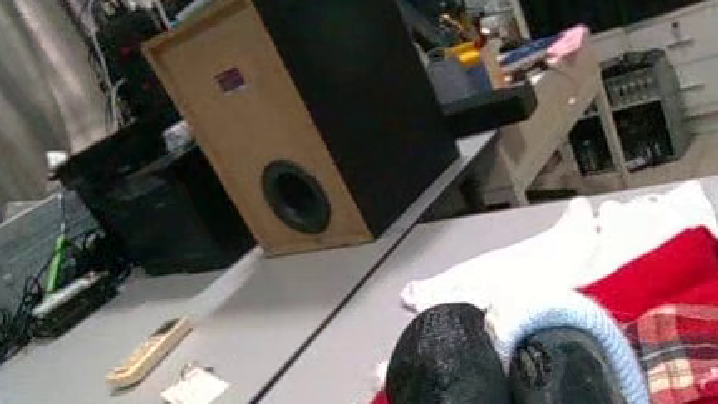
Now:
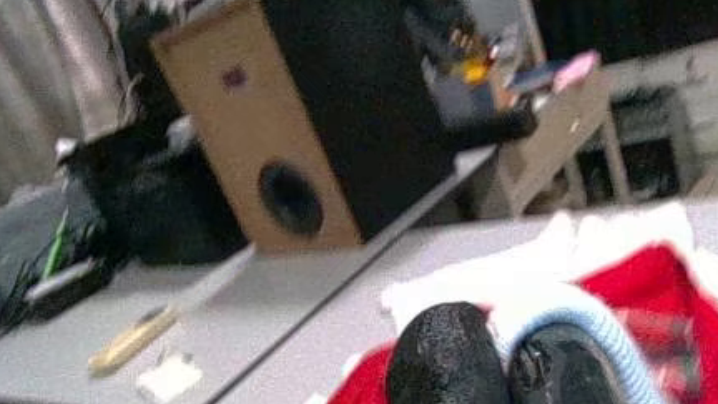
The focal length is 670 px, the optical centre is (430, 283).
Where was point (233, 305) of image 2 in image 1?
[248, 310]
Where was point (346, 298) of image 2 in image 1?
[365, 297]
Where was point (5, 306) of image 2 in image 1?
[12, 326]
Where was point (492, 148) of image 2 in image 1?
[494, 131]
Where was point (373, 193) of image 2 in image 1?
[380, 187]
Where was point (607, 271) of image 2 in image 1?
[643, 260]
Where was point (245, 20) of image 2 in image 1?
[237, 19]
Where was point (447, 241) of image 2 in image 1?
[462, 233]
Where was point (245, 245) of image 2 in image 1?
[252, 247]
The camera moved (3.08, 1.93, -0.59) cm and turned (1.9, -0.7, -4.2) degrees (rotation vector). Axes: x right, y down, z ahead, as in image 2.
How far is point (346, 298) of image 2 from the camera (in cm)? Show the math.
In image 1: (365, 297)
Lens distortion: small
With the camera's turn undone = (365, 297) rotated by (-1.9, 0.7, 4.2) degrees = (372, 315)
Parallax in x = 372 - 346 = 26 px
Pixels from centre = 372 - 430 = -58 px
Depth = (focal length * move right - pixels from centre * move ahead) / parallax = (670 * 3.08 - (-58) * (-0.59)) / 26 = (2063.6 - 34.22) / 26 = 2029.38 / 26 = 78.1 cm
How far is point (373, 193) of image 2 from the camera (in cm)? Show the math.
In image 1: (380, 187)
Lens distortion: small
With the camera's turn undone = (380, 187) rotated by (-1.9, 0.7, 4.2) degrees = (395, 207)
Parallax in x = 395 - 373 = 22 px
Pixels from centre = 395 - 430 = -35 px
Depth = (focal length * move right - pixels from centre * move ahead) / parallax = (670 * 3.08 - (-35) * (-0.59)) / 22 = (2063.6 - 20.65) / 22 = 2042.95 / 22 = 92.9 cm
